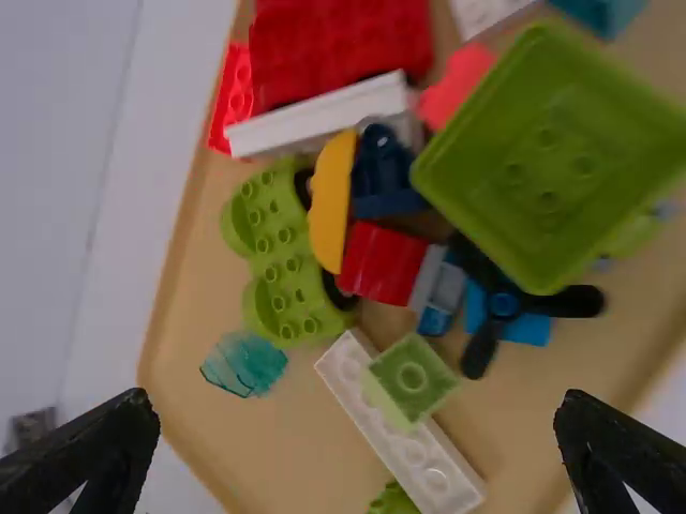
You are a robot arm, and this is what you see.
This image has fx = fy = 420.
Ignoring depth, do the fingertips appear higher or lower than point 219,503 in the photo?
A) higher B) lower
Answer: A
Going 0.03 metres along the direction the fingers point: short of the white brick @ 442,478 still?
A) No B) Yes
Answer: B
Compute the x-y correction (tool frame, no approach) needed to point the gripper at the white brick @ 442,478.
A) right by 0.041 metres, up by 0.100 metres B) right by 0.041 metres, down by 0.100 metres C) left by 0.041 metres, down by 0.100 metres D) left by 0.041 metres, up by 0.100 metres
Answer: B
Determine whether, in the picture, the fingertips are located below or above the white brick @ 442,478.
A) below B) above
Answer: B
